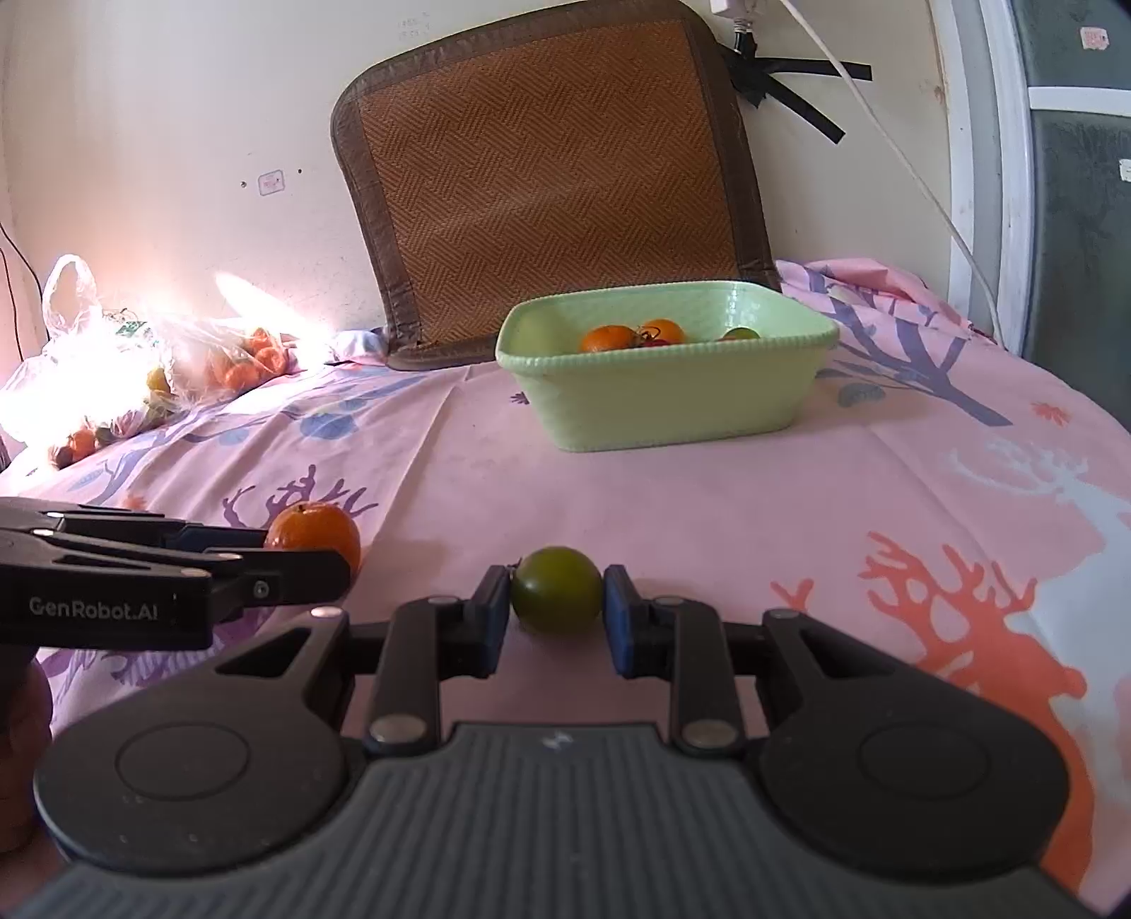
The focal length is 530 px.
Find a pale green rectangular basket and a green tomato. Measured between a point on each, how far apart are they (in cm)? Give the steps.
Pale green rectangular basket: pixel (708, 387), depth ≈ 23.1 cm
Green tomato: pixel (555, 585), depth ≈ 13.3 cm
Gap across the image ≈ 9.5 cm
Depth gap = 23.1 − 13.3 = 9.8 cm
Total distance = √(gap across the image² + depth gap²) = √(9.5² + 9.8²) = 13.6 cm
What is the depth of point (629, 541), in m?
0.20
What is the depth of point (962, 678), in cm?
11.2
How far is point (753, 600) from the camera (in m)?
0.16
